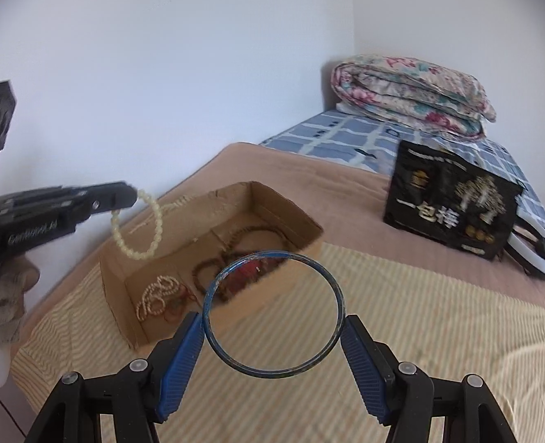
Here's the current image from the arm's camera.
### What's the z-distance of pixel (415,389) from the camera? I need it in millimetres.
The depth is 56 millimetres.

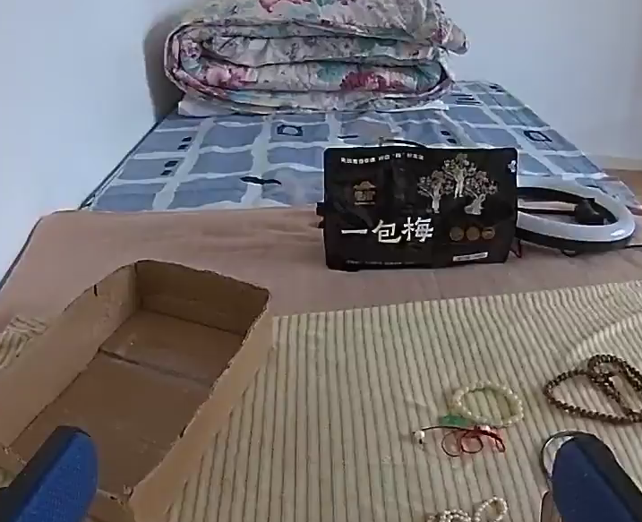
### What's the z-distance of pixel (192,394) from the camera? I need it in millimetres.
The depth is 473 millimetres.

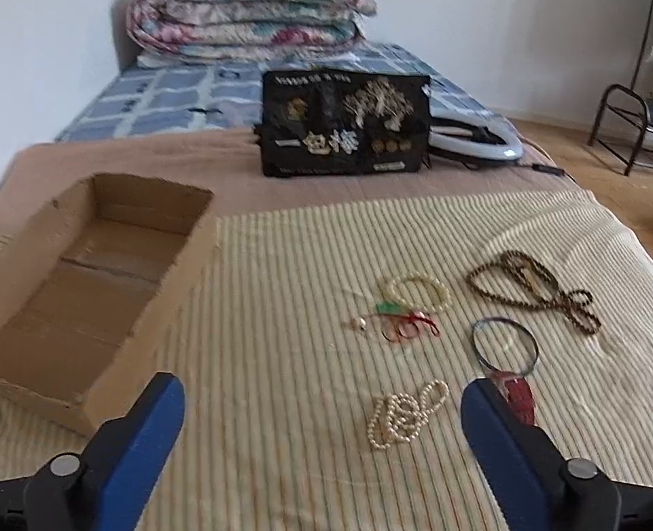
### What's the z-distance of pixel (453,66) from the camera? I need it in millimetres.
The depth is 1745 millimetres.

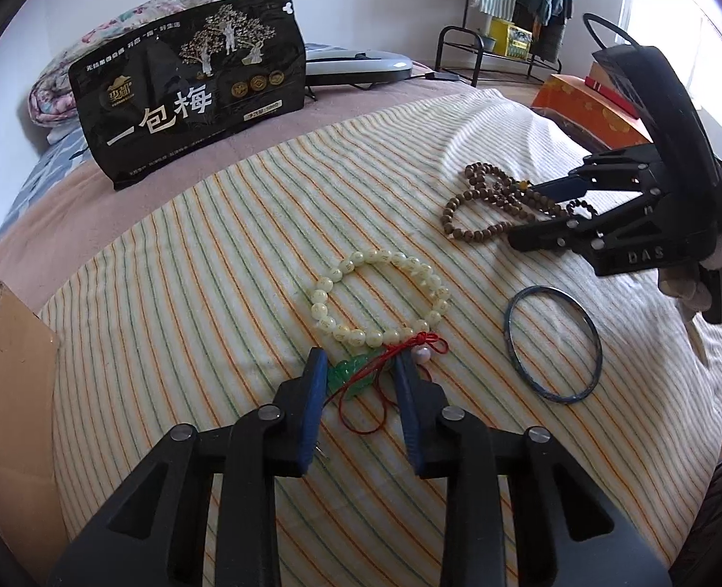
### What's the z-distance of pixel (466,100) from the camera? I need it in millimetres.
The depth is 310 millimetres.

